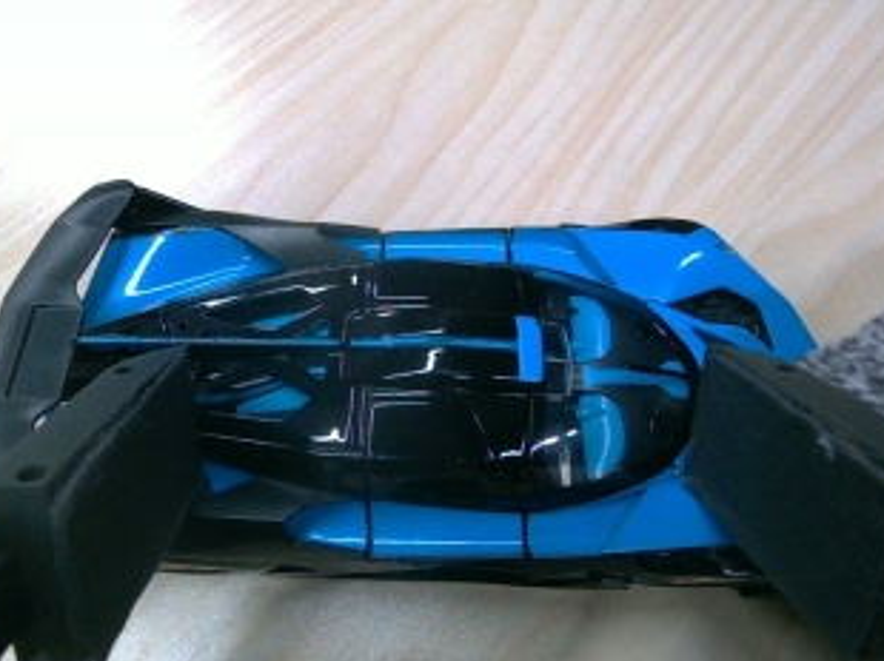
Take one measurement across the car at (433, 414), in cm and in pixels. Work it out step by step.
Real size ≈ 6.1 cm
Edge pixels: (427, 573), (442, 232)
Size in pixels = √((442 - 427)² + (573 - 232)²) = 341 px
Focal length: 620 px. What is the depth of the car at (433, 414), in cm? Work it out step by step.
Depth = focal length · real size / size in pixels = 620 · 6.1 / 341 = 11.1 cm
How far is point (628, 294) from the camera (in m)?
0.112
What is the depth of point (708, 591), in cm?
11.7
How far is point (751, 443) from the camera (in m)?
0.079
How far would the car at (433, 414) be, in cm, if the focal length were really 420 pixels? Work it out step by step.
Depth = focal length · real size / size in pixels = 420 · 6.1 / 341 = 7.5 cm
